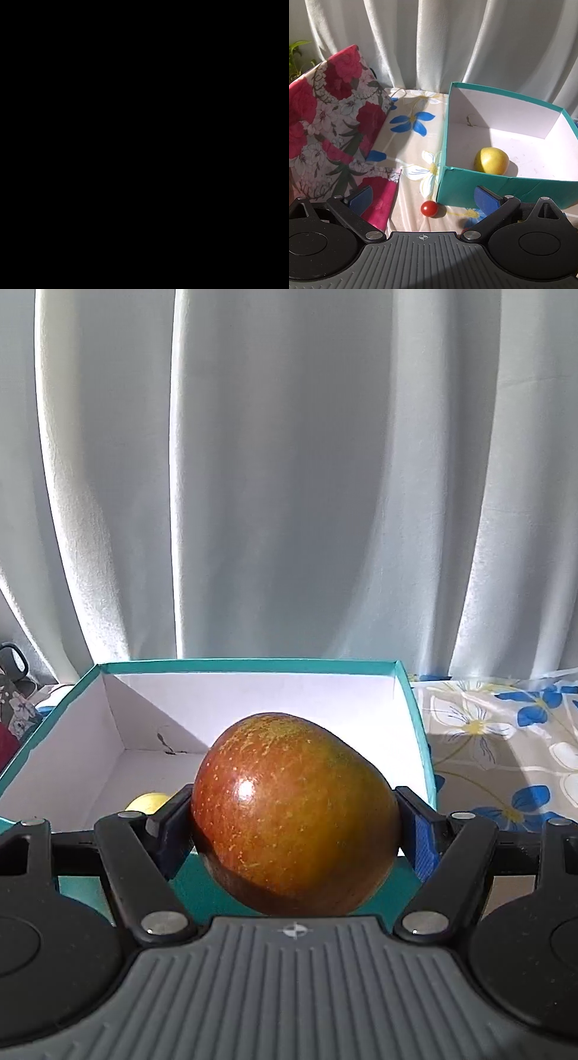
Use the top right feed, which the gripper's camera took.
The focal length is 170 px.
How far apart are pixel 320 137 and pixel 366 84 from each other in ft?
0.528

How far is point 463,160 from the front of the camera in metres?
0.322

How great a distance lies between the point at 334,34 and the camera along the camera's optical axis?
33.6 cm

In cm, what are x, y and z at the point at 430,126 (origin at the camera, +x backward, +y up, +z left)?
(-38.0, 4.0, 0.7)

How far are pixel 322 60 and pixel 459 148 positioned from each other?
0.515 m

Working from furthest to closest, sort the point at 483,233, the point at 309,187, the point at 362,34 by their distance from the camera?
the point at 362,34, the point at 309,187, the point at 483,233

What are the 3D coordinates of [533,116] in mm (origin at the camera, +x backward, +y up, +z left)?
(-338, 66, -237)

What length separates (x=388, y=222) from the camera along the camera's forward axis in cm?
23.1

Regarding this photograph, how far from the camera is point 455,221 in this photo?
0.794 feet

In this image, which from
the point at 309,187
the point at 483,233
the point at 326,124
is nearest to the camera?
the point at 483,233

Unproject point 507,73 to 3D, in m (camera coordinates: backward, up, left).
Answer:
(-0.412, 0.204, -0.213)

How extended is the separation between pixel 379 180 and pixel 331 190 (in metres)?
0.091

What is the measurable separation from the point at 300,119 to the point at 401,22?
0.341 meters

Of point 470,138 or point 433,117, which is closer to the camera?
point 470,138

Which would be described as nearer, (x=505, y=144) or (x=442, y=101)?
(x=505, y=144)

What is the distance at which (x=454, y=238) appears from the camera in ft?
0.192

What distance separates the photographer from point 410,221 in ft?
0.776

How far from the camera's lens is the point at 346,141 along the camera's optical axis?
0.280m

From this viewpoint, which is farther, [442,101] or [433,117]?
[442,101]

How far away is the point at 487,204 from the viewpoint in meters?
0.113

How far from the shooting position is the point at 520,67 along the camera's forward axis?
0.394m

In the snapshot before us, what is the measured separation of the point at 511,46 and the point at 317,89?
45.0cm

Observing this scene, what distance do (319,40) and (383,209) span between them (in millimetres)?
506
